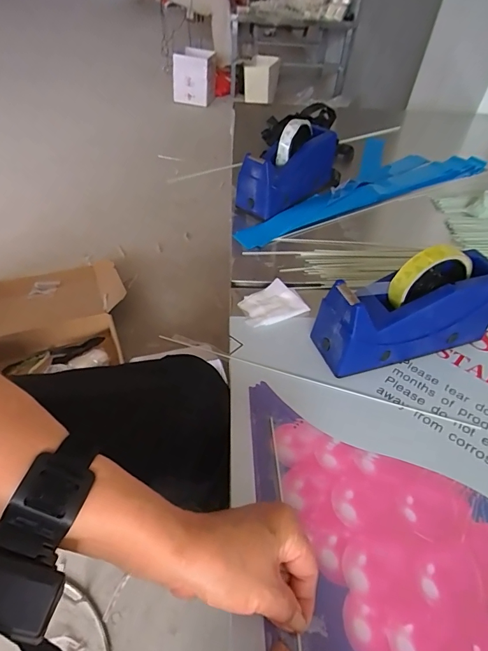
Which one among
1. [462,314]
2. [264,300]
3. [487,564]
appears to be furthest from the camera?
[264,300]

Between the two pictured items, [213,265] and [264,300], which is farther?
[213,265]

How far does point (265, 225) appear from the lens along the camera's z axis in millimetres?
635

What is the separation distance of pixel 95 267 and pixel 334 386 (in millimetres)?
1010

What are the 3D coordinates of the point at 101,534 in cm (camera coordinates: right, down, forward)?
(-8.2, 12.0, 22.3)

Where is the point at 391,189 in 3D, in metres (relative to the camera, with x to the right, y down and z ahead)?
(0.284, -0.262, 0.748)

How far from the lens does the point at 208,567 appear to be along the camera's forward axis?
224 millimetres

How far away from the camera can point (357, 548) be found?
314mm

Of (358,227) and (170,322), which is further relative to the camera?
(170,322)

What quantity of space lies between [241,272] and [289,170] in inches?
8.76

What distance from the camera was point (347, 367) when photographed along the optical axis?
418 millimetres

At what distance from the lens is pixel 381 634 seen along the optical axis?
276 millimetres

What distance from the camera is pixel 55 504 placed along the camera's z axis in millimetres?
211

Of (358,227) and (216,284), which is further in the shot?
(216,284)

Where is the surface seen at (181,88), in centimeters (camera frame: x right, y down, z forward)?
(-38.3, -146.2, 238.9)

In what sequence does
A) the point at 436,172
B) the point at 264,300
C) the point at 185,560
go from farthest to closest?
the point at 436,172 > the point at 264,300 > the point at 185,560

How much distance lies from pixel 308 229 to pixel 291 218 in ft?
0.15

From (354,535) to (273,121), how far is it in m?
0.91

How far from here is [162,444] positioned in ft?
1.25

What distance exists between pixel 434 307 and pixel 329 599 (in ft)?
0.92

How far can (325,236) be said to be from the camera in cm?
61.9

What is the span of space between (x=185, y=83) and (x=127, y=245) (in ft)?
5.05

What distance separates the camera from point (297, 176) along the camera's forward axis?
2.192 ft
